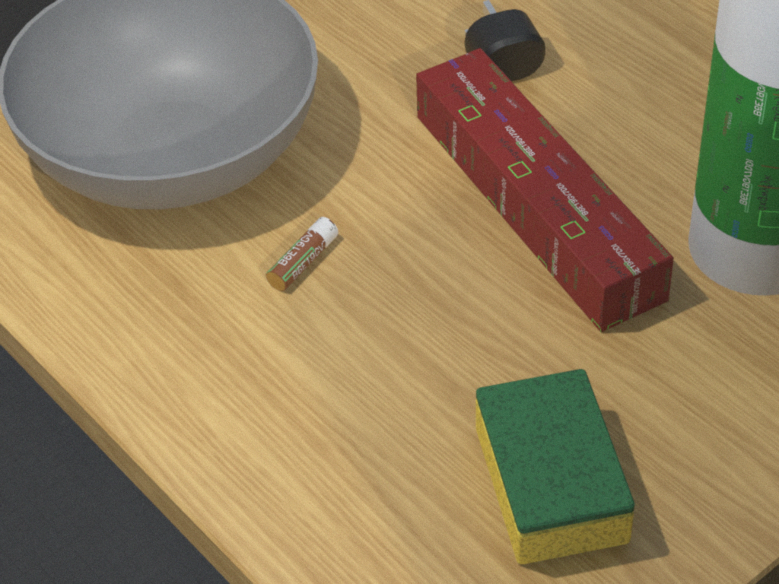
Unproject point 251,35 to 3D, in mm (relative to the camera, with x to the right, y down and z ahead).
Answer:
(-84, -156, 1120)

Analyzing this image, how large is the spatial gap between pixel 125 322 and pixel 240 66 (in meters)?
0.199

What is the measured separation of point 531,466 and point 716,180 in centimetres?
19.1

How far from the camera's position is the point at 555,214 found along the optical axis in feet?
3.298

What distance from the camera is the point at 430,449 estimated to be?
94.7 cm

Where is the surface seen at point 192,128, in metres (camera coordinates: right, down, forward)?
(-0.118, -0.098, 1.108)

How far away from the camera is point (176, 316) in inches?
39.87

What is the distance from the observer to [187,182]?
39.44 inches

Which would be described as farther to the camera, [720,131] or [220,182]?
[220,182]

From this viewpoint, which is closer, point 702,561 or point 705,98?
point 702,561

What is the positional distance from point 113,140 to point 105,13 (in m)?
0.081

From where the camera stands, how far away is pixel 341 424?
37.76 inches

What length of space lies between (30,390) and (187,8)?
1047 mm

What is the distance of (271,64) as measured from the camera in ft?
3.646

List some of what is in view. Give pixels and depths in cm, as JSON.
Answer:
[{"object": "battery", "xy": [302, 254], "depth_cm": 102.3}, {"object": "bowl", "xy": [158, 95], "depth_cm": 112.7}]

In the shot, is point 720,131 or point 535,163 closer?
point 720,131

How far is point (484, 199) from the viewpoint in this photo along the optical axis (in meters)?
1.066

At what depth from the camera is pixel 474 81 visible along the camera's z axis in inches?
42.50
